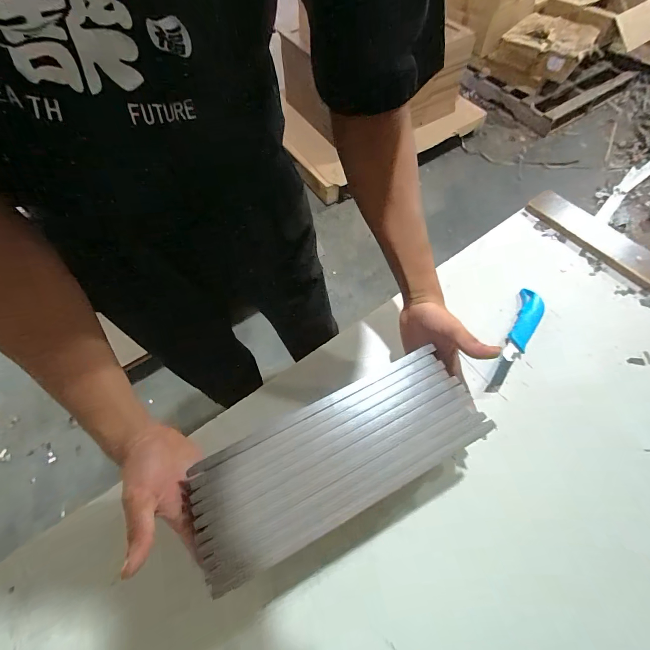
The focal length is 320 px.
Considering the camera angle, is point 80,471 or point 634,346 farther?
point 80,471

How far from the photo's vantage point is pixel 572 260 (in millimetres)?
609

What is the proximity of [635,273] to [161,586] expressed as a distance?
0.90 metres

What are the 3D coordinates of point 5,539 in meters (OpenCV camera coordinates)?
(-1.070, 0.718, 1.068)

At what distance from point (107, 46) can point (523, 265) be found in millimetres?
697

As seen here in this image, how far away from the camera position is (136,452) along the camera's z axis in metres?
0.34

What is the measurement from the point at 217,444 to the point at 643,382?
0.66m

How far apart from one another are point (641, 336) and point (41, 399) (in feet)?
6.24

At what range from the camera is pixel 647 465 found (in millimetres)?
443

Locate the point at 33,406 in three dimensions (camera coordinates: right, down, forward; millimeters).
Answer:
(-1196, 336, 1307)

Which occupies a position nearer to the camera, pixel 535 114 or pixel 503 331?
pixel 503 331

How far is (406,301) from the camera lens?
1.455 ft

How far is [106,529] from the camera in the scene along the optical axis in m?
0.45

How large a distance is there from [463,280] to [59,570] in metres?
0.81

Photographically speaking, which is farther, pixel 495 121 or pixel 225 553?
pixel 495 121

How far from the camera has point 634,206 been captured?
1.92 m

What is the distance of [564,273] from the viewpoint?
59.8 centimetres

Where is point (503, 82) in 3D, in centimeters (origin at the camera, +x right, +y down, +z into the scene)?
(118.2, -160.7, 211.3)

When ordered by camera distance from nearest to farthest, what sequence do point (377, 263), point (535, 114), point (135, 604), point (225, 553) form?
point (225, 553)
point (135, 604)
point (377, 263)
point (535, 114)

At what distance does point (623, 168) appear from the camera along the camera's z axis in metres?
2.00

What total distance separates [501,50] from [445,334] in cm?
266.6

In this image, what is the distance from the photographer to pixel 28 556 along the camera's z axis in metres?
0.41

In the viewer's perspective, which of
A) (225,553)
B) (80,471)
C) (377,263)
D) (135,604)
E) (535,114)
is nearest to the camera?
(225,553)
